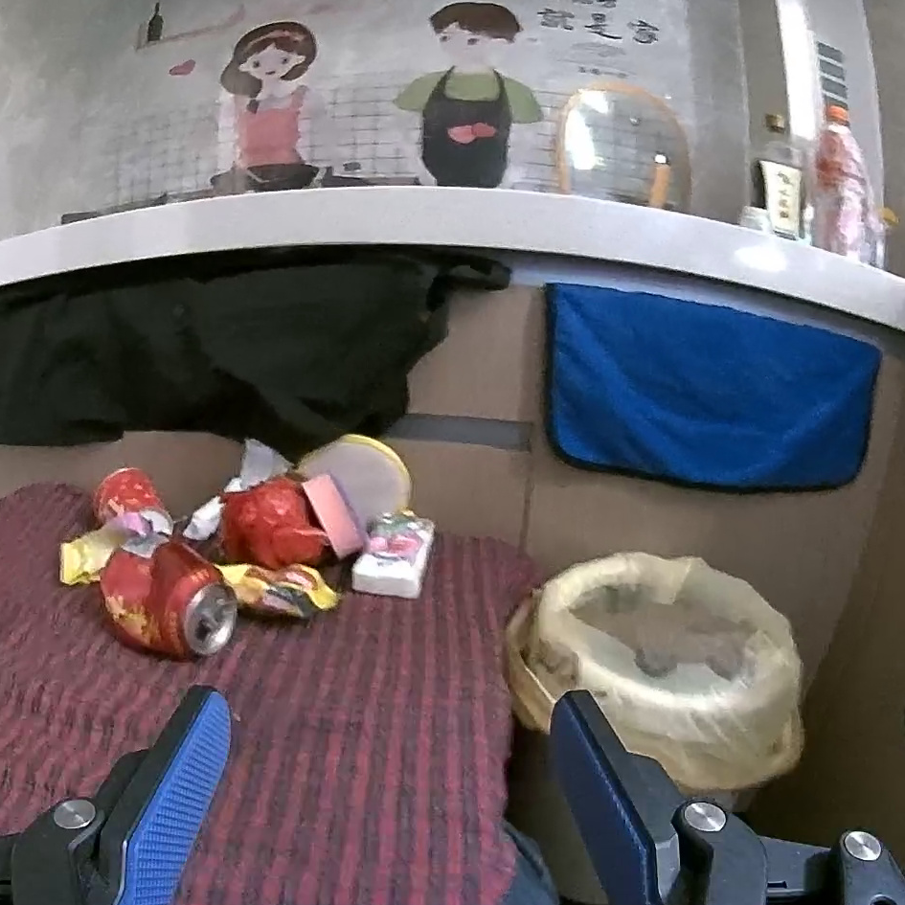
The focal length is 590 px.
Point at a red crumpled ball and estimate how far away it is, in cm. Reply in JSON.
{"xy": [267, 526], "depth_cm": 45.5}
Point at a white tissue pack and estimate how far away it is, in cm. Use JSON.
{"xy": [394, 554], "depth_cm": 50.6}
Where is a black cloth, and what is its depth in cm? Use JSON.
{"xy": [186, 353], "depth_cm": 53.0}
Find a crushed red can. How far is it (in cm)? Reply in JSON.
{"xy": [167, 602], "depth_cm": 38.0}
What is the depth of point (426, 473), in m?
0.58
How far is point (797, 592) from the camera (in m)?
0.55
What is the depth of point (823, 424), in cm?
46.2
